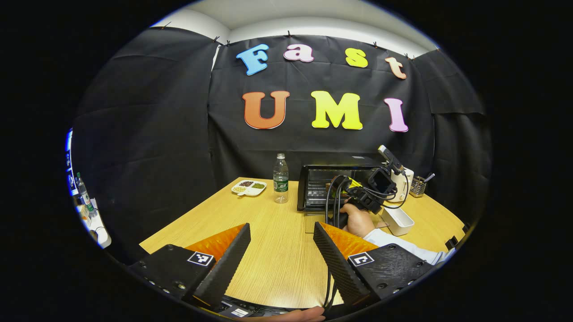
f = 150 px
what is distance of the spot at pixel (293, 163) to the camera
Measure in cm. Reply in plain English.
I'd say 89.7 cm.
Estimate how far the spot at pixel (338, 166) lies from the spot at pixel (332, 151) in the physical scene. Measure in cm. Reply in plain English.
Just about 46.1 cm.
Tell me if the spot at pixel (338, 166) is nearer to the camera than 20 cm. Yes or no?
No.
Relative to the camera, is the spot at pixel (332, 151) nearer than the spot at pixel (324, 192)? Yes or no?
No.
